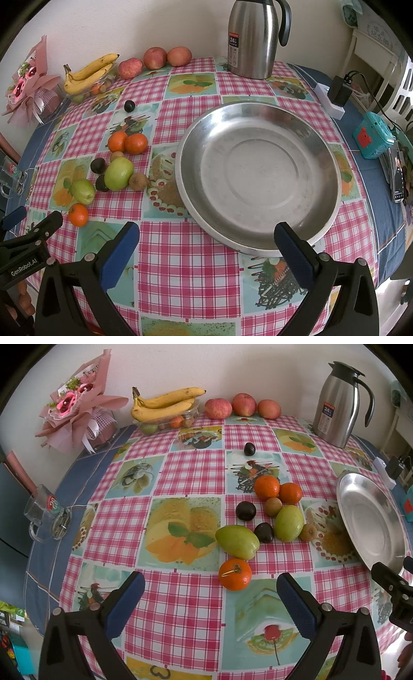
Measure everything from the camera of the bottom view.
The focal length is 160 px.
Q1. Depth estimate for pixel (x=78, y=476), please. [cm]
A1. 34.6 centimetres

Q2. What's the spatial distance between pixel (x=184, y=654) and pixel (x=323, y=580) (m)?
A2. 0.201 metres

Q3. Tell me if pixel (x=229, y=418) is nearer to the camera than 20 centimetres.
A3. no

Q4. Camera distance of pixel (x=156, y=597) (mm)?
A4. 179 millimetres

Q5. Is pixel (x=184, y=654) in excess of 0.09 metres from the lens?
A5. yes

